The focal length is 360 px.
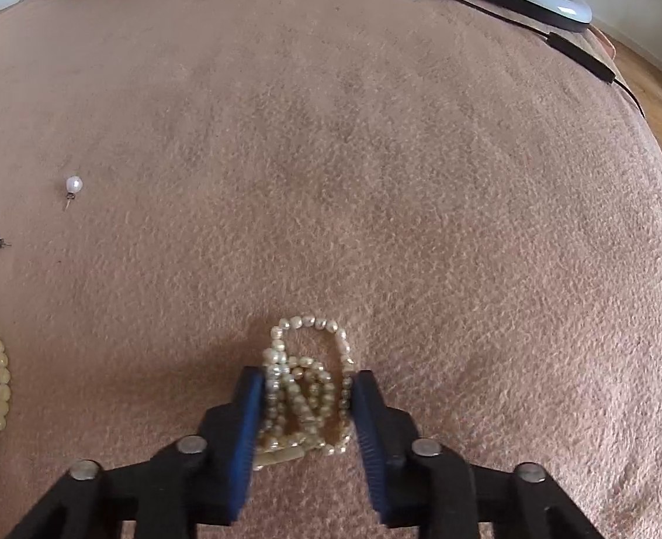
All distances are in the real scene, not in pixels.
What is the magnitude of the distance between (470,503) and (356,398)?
52 millimetres

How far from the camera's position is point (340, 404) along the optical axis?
114 mm

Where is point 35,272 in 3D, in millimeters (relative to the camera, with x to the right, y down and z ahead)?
(-138, 0, 127)

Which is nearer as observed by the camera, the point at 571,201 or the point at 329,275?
the point at 329,275

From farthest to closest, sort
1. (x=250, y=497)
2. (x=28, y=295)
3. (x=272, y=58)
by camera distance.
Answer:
(x=272, y=58)
(x=28, y=295)
(x=250, y=497)

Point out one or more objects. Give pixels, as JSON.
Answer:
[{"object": "bunched pearl necklace", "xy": [306, 393]}]

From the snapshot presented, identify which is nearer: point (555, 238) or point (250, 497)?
point (250, 497)

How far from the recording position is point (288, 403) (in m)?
0.112

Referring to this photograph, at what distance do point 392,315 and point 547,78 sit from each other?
0.722 ft

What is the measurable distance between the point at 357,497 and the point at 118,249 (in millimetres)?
135

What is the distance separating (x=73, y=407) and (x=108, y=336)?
1.33 inches

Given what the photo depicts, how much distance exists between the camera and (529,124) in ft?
0.571

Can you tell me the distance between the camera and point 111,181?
0.147m

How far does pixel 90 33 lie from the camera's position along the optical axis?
21.3 cm

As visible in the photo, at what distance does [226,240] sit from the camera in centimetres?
13.7

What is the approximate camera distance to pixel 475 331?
0.128m

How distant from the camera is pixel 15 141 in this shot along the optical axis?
16.2 cm

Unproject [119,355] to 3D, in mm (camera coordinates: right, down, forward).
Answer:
(-80, 32, 117)
